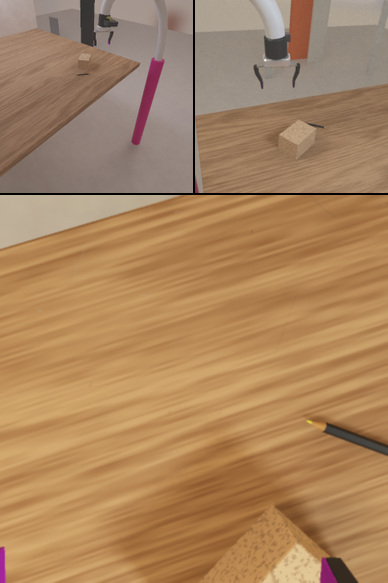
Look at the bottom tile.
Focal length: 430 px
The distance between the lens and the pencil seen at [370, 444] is 29 centimetres.
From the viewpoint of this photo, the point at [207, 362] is 28 centimetres away.
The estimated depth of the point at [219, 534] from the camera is 29 centimetres.
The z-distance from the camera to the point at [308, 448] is 29 centimetres.
